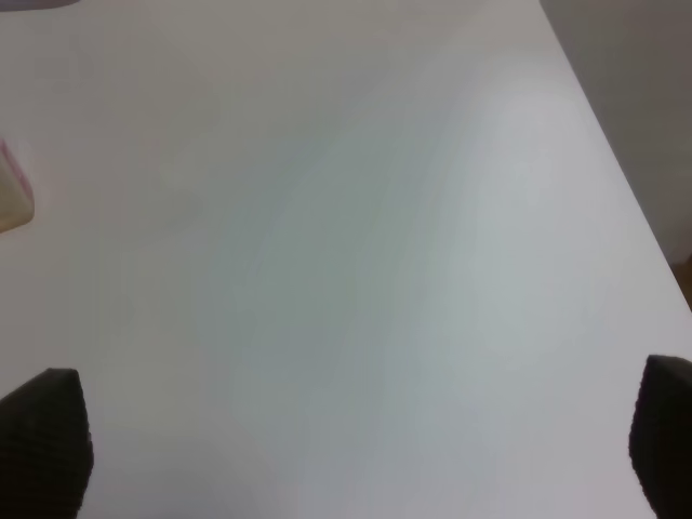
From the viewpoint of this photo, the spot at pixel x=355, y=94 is 49.6cm away.
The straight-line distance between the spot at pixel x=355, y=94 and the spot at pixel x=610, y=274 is 22.7cm.
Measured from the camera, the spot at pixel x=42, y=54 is 51.6cm away.
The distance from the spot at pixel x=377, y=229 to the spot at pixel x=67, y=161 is 21.5cm.
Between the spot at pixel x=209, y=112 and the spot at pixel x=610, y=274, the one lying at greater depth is the spot at pixel x=209, y=112.
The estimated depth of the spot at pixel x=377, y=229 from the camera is 41.3cm.
